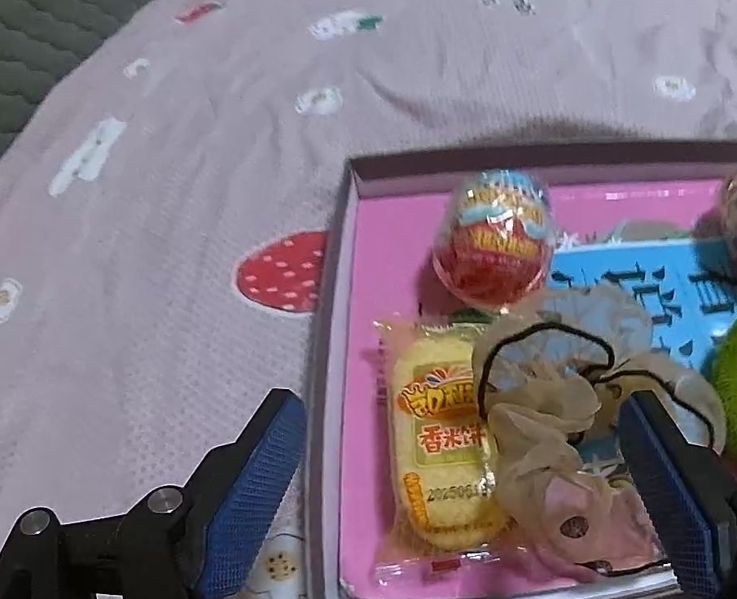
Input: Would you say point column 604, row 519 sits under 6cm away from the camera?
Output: Nope
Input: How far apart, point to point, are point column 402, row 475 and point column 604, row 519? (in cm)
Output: Roughly 7.1cm
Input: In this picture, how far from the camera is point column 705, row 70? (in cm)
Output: Roughly 31.7cm
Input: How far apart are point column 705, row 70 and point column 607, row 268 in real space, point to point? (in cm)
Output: Roughly 24.7cm
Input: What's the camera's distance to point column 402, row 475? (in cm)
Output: Roughly 17.0cm
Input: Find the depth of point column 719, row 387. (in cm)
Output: Roughly 17.0cm
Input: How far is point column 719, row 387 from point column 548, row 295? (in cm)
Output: Roughly 9.7cm
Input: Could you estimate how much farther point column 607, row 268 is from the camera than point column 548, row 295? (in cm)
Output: Roughly 8.2cm
